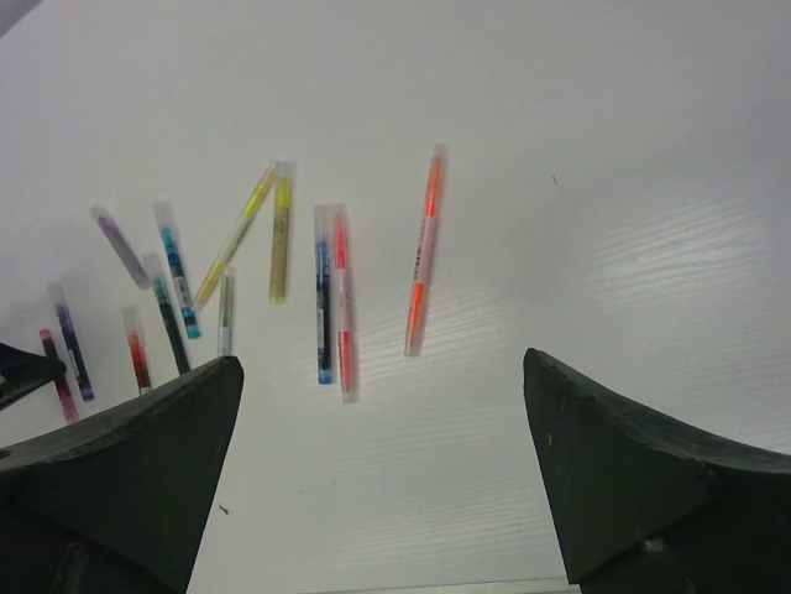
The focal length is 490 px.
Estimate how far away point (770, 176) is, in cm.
27.0
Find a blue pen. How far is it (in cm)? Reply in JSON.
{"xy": [163, 210], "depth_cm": 47.2}
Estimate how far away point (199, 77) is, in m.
0.467
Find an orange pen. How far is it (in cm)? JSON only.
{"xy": [415, 322], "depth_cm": 35.1}
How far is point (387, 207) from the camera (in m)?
0.369
